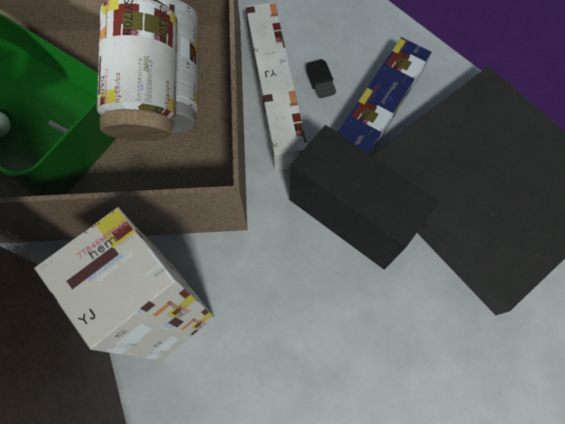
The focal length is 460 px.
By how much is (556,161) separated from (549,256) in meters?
0.115

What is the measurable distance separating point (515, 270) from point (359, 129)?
0.226 metres

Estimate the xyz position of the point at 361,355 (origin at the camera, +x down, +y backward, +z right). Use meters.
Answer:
(0.151, -0.488, 0.083)

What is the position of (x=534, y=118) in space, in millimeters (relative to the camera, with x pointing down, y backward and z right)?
(-111, -547, 299)

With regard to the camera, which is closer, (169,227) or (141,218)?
(141,218)

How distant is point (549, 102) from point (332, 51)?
4.463 feet

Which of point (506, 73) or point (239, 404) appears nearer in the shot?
point (239, 404)

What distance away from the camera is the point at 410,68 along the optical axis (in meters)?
0.565

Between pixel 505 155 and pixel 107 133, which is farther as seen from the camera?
pixel 505 155

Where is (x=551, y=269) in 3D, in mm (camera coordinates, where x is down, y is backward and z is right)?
(60, -485, 282)

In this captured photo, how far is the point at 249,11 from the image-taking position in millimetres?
587

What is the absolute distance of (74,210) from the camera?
44.4 cm

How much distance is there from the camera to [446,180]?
519 mm

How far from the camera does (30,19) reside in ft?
1.977

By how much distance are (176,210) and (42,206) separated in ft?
0.399

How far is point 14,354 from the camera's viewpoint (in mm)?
306

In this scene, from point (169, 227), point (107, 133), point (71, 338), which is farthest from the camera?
point (169, 227)

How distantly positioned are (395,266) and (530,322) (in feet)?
0.508

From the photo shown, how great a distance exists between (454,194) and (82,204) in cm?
38.6

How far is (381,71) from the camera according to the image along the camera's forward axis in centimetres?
56.4

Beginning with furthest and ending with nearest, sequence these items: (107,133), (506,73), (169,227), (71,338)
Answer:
(506,73) > (169,227) > (107,133) > (71,338)

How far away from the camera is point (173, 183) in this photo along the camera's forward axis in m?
0.550

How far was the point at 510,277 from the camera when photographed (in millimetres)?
482
